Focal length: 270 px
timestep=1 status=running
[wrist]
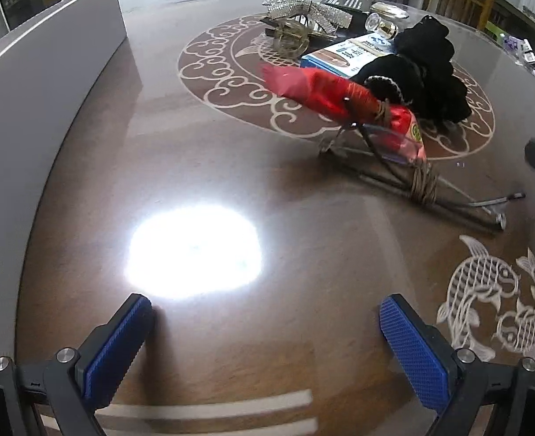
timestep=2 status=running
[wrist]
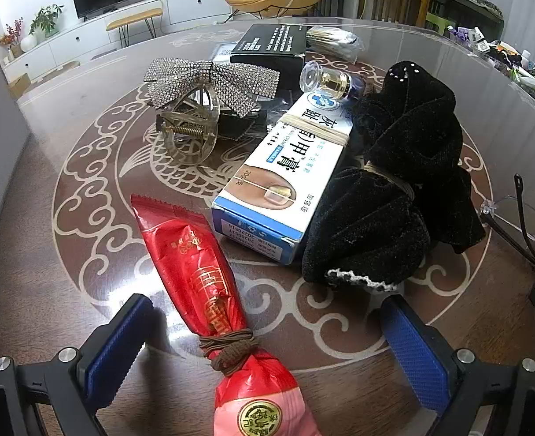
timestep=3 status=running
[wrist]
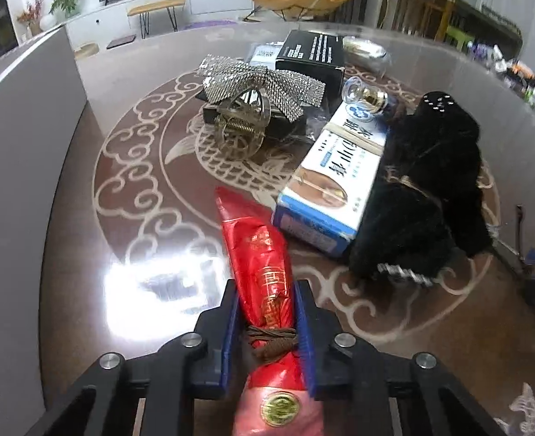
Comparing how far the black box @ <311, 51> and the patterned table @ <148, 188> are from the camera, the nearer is the patterned table.
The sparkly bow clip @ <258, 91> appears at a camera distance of 16.3 centimeters.
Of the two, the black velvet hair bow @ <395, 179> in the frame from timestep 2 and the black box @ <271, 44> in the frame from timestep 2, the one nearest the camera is the black velvet hair bow.
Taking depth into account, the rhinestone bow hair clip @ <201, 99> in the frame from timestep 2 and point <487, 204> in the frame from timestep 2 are 20.0 centimeters apart.
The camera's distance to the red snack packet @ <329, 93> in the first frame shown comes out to 12.6 centimeters.
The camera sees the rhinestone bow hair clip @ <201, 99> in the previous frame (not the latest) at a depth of 14.8 centimeters.
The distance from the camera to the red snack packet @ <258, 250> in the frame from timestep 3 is 12.0 centimeters.
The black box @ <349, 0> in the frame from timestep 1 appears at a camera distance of 24.7 centimeters.
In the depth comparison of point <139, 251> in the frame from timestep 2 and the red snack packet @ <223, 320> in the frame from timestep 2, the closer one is the red snack packet @ <223, 320> in the frame from timestep 2.
